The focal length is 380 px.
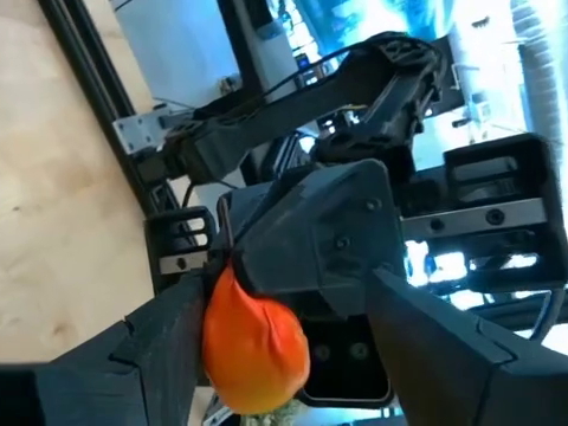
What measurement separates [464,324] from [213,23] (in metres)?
4.37

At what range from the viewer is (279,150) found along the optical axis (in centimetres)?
97.7

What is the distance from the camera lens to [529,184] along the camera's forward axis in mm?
151

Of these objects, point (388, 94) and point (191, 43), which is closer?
point (388, 94)

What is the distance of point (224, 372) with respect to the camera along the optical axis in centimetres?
8.9

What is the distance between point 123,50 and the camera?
2.037 ft

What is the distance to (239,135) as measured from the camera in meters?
0.52

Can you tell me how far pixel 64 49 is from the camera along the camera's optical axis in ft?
1.62

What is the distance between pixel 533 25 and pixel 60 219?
4522 mm

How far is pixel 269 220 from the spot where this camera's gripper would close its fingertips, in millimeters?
20

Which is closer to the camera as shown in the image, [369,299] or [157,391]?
[157,391]

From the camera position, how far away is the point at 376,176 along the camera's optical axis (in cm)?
14.8

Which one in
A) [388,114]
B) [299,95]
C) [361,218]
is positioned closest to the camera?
[361,218]

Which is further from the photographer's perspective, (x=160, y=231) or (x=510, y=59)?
(x=510, y=59)

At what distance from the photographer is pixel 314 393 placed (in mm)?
181

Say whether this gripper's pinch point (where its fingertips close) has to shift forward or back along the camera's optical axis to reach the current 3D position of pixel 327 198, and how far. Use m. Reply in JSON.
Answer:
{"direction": "forward", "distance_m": 0.027}

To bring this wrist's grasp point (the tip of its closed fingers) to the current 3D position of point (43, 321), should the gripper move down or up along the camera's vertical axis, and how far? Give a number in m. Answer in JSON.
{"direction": "down", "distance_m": 0.087}

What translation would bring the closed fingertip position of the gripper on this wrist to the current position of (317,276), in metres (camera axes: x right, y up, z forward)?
(0.010, 0.000, 0.016)

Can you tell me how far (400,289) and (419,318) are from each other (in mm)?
13

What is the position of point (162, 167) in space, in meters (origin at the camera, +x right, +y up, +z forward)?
(-0.177, 0.066, 0.547)

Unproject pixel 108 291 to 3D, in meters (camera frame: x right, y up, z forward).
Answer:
(-0.215, -0.096, 0.449)

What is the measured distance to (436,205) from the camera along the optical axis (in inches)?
6.42

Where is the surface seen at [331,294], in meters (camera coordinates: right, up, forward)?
(0.017, -0.030, 0.141)

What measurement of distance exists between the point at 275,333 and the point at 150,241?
131 mm

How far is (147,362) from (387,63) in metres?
0.47

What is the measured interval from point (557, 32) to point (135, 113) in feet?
13.91

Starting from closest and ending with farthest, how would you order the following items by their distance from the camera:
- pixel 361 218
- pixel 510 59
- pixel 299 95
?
pixel 361 218 → pixel 299 95 → pixel 510 59
